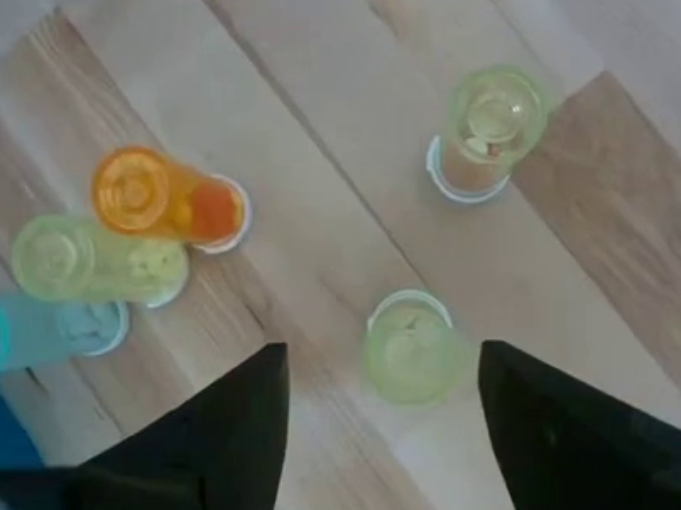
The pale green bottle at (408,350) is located 2.0 cm from the end effector's fingertips.
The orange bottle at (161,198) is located 7.0 cm from the end effector's fingertips.
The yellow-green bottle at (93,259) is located 8.1 cm from the end effector's fingertips.
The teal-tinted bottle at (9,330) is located 10.3 cm from the end effector's fingertips.
